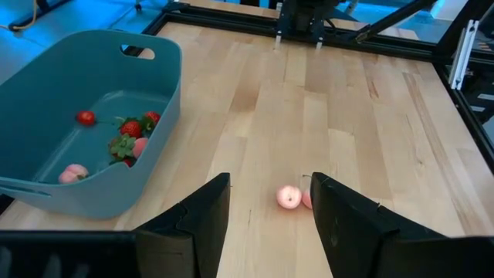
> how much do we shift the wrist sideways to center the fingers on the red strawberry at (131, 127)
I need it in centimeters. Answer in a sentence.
The off-center distance of the red strawberry at (131, 127) from the gripper centerline is 19.5 centimeters to the left.
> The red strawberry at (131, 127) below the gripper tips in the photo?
No.
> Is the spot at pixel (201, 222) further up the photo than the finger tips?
No.
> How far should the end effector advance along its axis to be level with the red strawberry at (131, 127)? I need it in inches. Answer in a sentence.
Looking down the gripper's axis, the fingertips are behind the red strawberry at (131, 127) by 10.8 inches.
